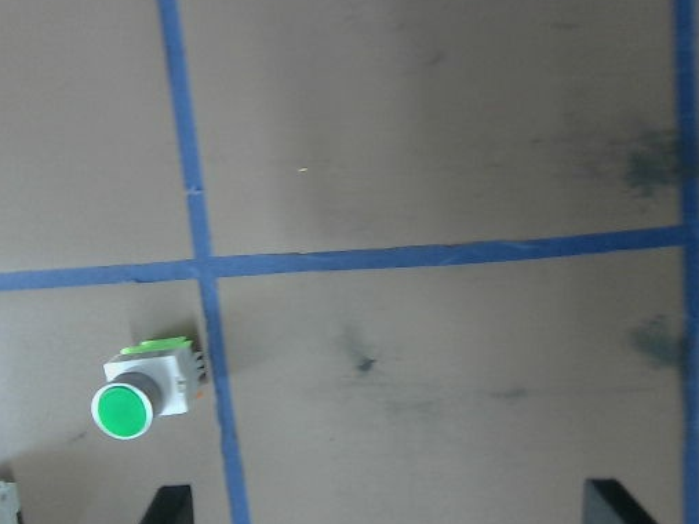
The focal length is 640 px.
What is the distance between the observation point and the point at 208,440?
348mm

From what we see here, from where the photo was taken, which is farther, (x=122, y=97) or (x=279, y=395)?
(x=279, y=395)

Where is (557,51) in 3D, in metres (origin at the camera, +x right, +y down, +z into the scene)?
(0.098, -0.099, 0.301)

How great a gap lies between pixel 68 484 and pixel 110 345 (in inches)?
3.52

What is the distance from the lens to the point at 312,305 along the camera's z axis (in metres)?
0.33

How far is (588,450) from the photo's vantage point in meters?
0.33

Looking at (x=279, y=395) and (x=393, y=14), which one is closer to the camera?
(x=393, y=14)

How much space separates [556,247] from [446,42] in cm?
11.3

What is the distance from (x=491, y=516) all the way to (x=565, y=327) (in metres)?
0.11

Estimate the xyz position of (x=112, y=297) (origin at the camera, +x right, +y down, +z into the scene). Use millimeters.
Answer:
(-126, 19, 337)

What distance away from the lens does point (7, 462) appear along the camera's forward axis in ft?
1.18

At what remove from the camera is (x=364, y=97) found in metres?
0.31

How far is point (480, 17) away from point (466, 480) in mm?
236

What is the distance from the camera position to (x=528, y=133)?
0.31 meters

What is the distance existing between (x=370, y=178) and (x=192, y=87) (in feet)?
0.33

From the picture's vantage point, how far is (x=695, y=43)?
29.6 cm

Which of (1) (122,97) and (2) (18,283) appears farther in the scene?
(2) (18,283)

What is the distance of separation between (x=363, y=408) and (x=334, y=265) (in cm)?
7.9

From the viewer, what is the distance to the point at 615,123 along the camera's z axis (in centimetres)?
30.5

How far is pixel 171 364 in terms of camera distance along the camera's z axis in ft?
1.00

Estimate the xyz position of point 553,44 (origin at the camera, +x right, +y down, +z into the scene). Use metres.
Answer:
(0.096, -0.102, 0.301)
